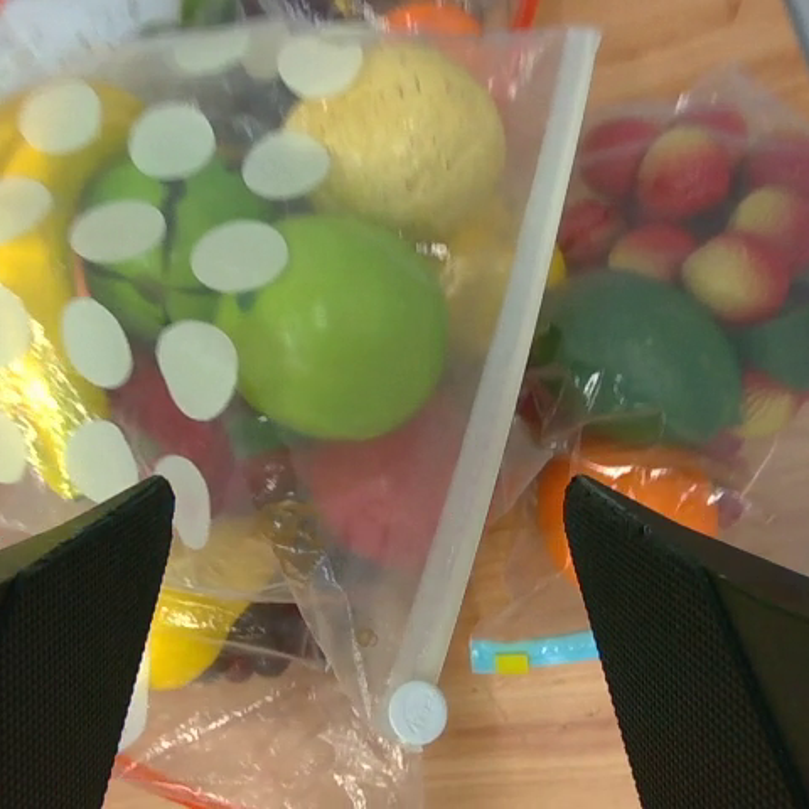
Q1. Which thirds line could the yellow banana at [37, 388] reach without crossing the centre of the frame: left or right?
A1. left

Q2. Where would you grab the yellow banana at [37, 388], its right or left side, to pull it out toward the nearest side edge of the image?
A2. left

